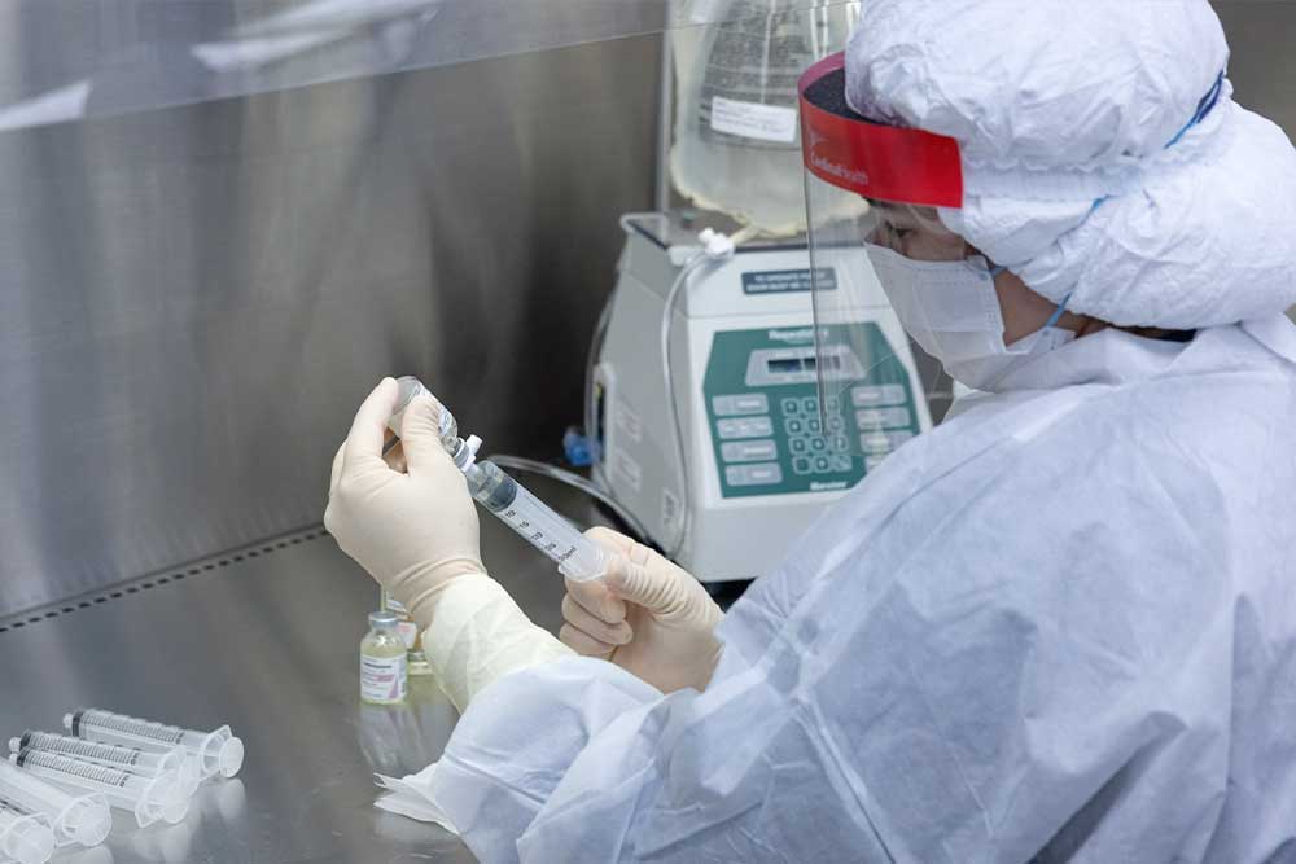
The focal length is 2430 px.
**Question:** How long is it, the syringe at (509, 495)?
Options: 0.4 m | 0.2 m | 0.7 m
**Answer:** 0.2 m

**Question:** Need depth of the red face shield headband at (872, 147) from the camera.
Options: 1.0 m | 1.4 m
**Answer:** 1.4 m

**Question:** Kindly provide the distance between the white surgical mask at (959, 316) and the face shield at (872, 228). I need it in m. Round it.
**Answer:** 0.1 m

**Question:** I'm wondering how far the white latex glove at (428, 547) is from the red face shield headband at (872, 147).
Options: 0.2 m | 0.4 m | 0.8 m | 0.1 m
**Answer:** 0.4 m

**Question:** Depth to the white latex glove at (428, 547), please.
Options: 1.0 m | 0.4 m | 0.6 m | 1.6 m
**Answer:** 1.6 m

